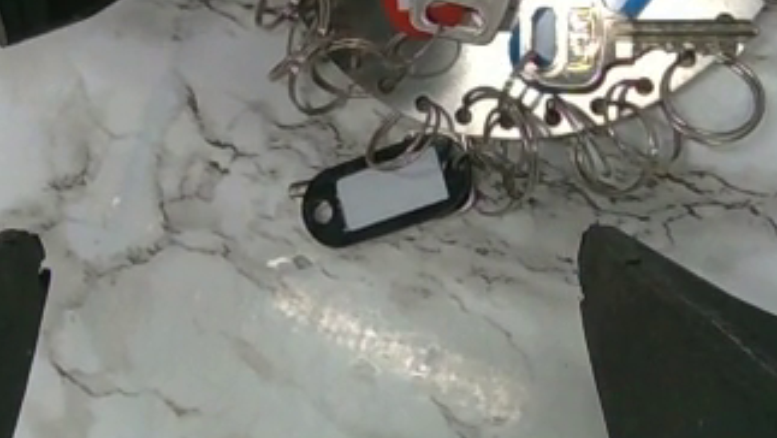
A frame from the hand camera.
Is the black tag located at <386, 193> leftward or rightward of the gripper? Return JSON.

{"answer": "right"}

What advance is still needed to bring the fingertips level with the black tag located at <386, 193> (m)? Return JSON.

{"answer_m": 0.067}

